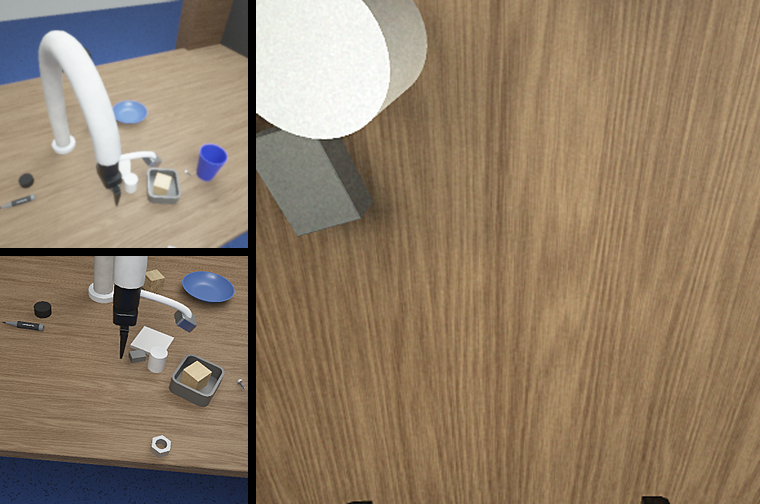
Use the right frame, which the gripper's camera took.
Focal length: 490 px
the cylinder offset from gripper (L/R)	left 47 millimetres
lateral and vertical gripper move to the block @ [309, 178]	left 76 millimetres and up 56 millimetres
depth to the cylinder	126 millimetres
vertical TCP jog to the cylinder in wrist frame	up 104 millimetres
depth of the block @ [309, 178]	179 millimetres
